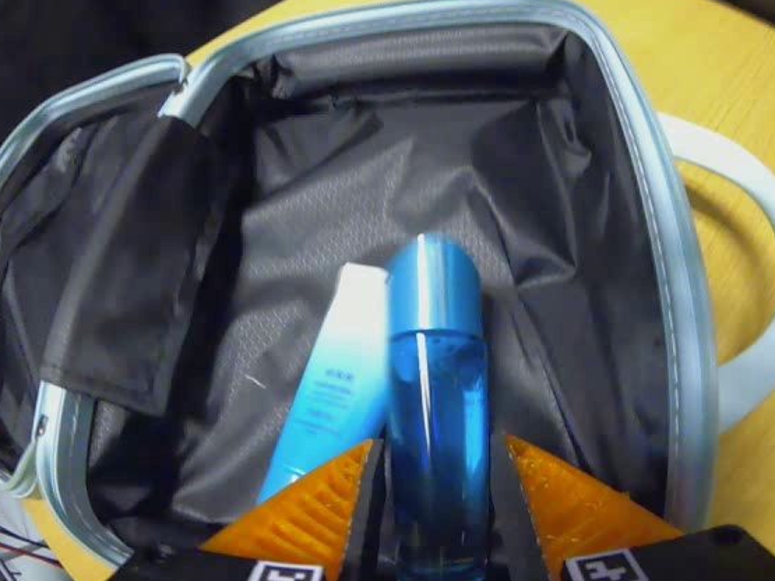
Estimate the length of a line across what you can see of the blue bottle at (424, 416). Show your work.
Actual size ≈ 3.2 cm
Edges: (387, 416), (492, 416)
Size in the image = 492 − 387 = 105 px
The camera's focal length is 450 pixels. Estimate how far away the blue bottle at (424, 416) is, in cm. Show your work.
Depth = focal length × actual size / size in the image = 450 × 3.2 / 105 = 13.7 cm
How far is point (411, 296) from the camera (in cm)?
14.6
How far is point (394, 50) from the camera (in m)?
0.244
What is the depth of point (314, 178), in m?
0.249
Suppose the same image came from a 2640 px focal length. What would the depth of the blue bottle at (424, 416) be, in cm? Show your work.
Depth = focal length × actual size / size in the image = 2640 × 3.2 / 105 = 80.5 cm
